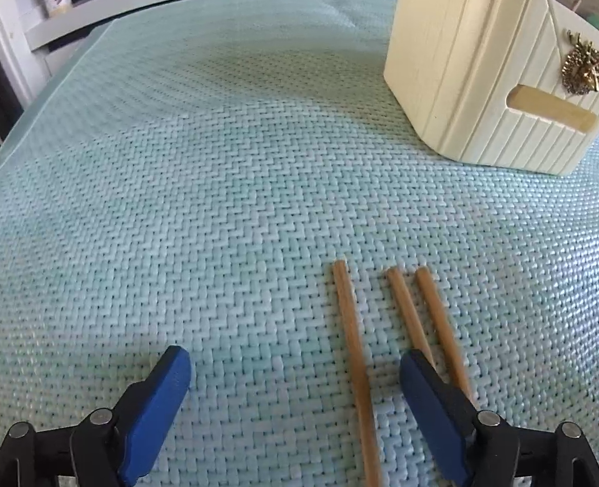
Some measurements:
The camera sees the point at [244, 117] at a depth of 19 centimetres.
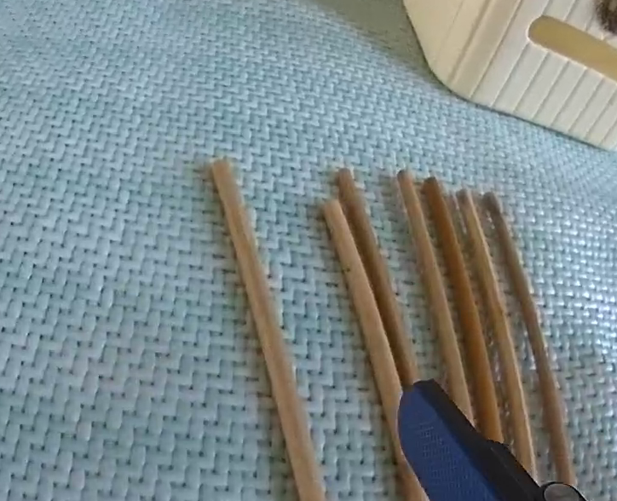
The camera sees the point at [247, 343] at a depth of 16 centimetres.
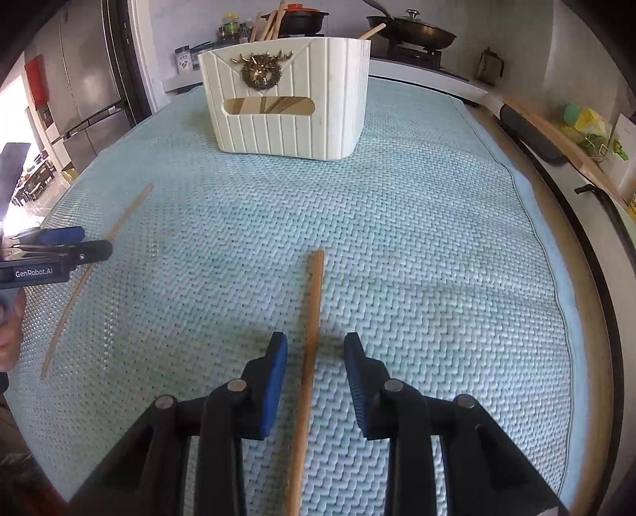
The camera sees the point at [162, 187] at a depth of 22 centimetres.
